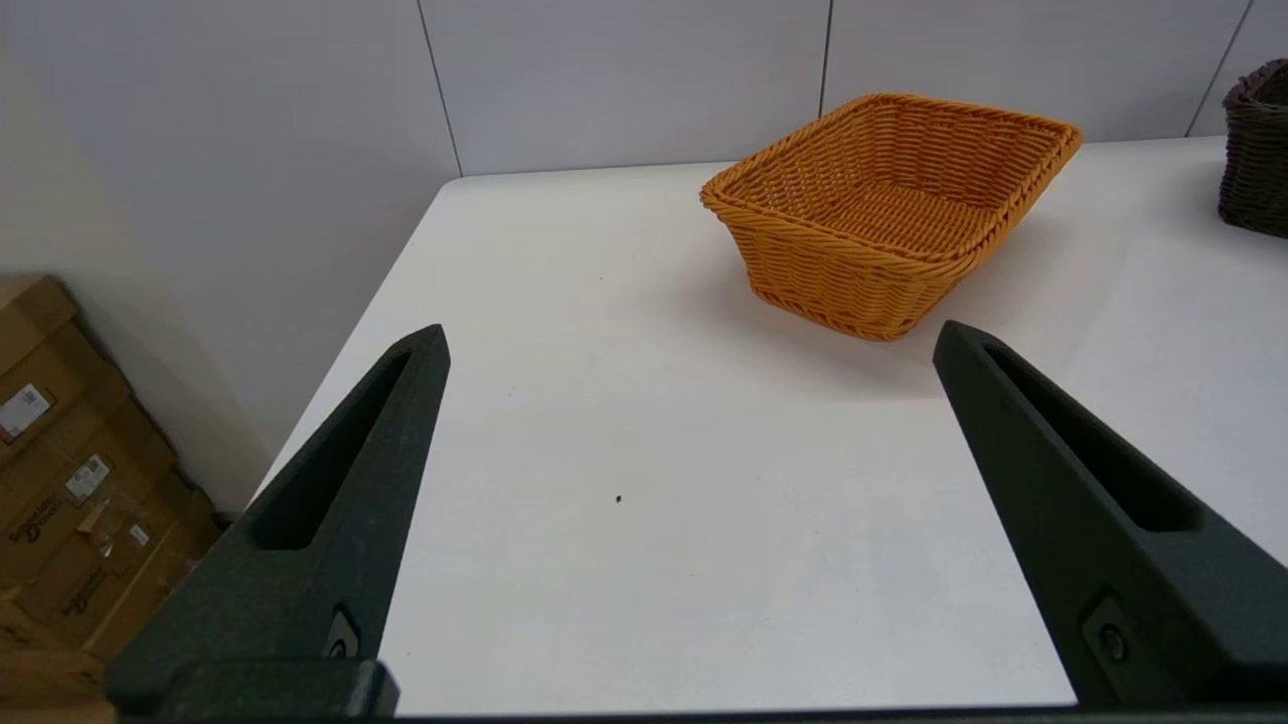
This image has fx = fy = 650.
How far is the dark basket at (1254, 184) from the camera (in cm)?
55.1
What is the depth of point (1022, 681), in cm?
27.9
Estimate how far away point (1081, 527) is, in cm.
8.2
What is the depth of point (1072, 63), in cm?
64.8
